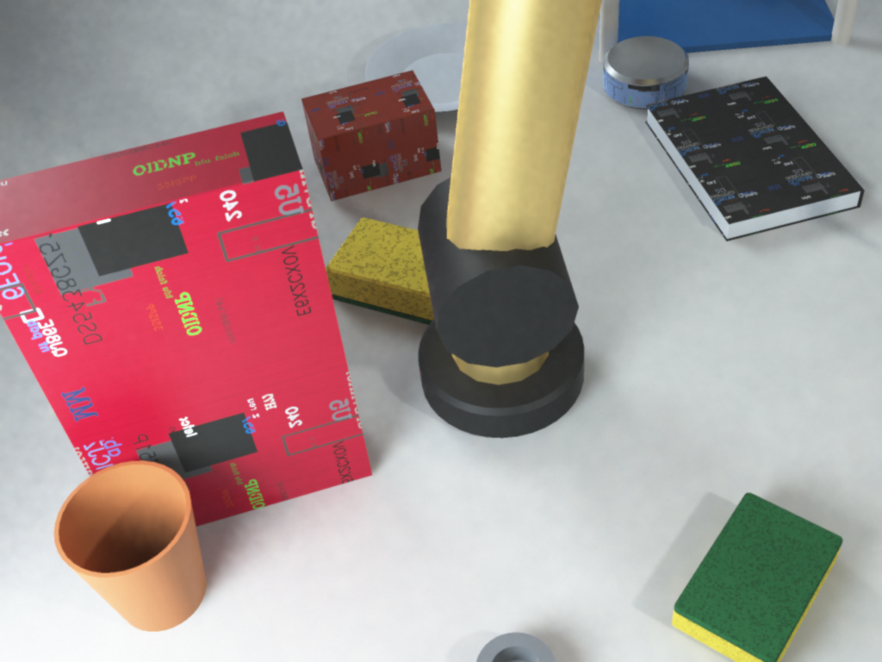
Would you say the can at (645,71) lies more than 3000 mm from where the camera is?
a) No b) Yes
a) No

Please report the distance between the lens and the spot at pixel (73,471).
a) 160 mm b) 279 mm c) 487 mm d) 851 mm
d) 851 mm

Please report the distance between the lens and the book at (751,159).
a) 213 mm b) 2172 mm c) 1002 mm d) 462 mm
c) 1002 mm

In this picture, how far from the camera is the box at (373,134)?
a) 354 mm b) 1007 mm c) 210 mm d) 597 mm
b) 1007 mm

